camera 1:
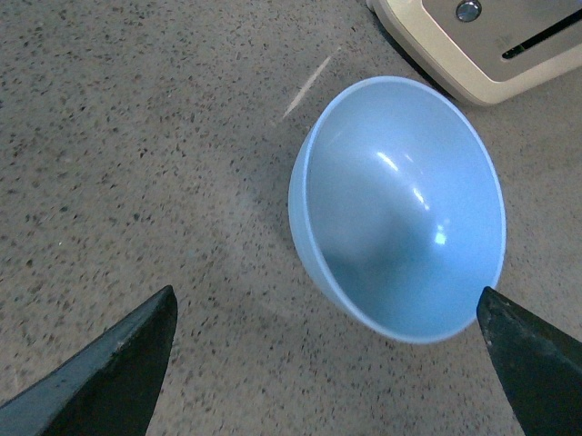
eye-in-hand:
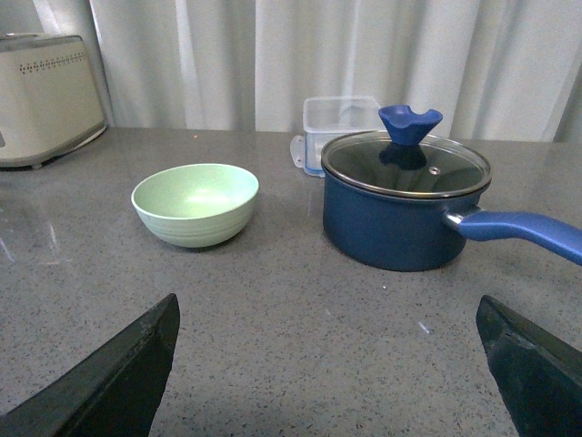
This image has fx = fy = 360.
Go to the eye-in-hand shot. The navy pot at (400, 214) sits 32.1 cm from the camera.
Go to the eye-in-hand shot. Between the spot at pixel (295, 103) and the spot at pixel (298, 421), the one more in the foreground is the spot at pixel (298, 421).
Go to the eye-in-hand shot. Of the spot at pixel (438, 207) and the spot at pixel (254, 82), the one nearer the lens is the spot at pixel (438, 207).
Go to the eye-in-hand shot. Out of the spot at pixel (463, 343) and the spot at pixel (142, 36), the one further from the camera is the spot at pixel (142, 36).
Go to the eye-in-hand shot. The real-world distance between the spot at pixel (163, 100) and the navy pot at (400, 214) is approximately 63.4 cm.
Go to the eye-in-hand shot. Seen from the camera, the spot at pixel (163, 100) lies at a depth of 76.9 cm.
